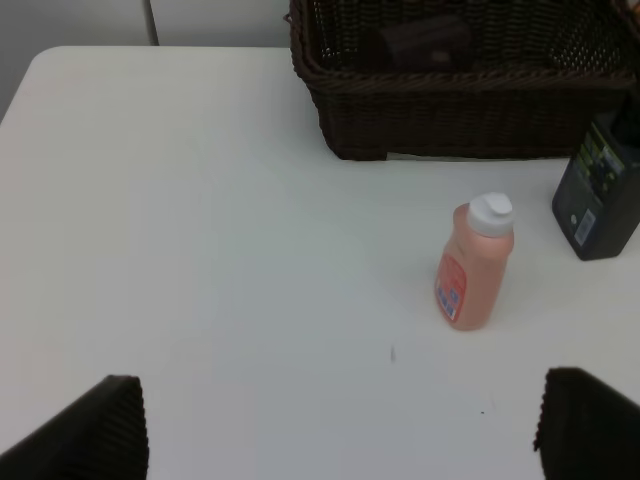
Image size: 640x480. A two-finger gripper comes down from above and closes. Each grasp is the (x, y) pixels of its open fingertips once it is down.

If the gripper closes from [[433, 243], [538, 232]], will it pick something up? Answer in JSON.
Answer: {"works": true}

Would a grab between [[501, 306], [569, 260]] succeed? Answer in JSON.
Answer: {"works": false, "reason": "misses"}

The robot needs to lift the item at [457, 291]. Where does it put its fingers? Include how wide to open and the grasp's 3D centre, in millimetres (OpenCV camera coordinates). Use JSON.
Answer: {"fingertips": [[437, 255], [526, 217]], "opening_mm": 71, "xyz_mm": [104, -1, 389]}

